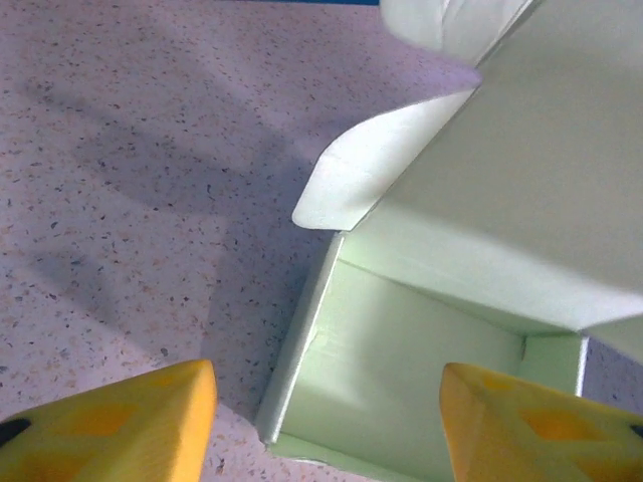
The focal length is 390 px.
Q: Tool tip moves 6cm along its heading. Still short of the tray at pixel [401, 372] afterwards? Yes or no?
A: Yes.
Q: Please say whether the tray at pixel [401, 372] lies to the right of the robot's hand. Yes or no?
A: Yes.
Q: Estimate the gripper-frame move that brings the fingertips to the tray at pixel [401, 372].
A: 4.3cm to the right, 9.9cm down, 10.1cm forward.
